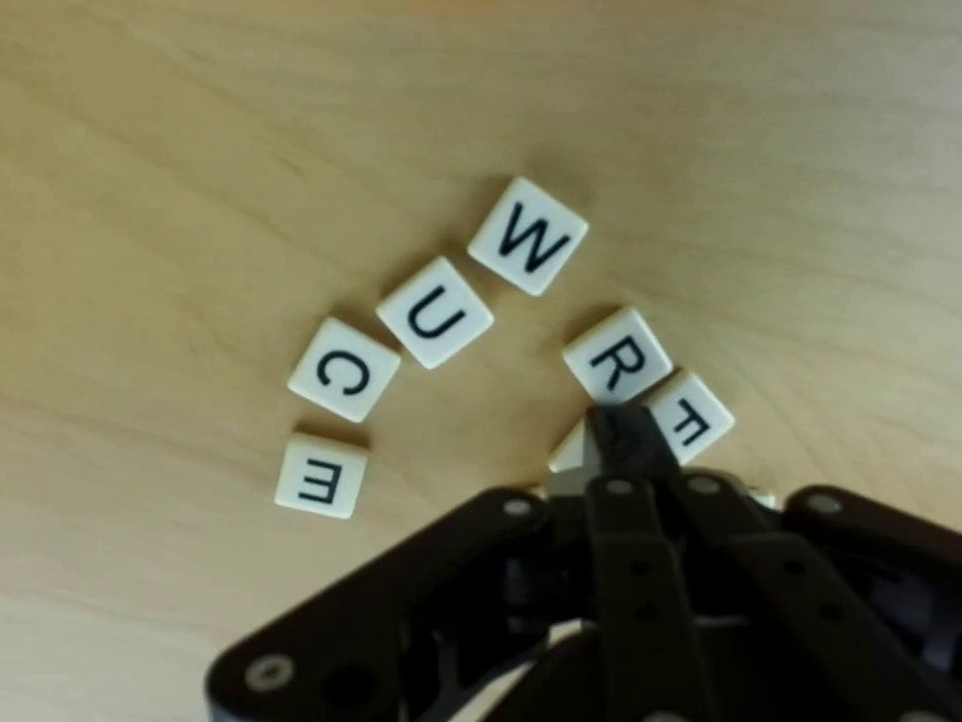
For the tile at 532,232, is its width over 2 in? Nope.
Give the depth of the tile at 532,232 relative to the camera. In inches, please. Leave out the unit. 5.9
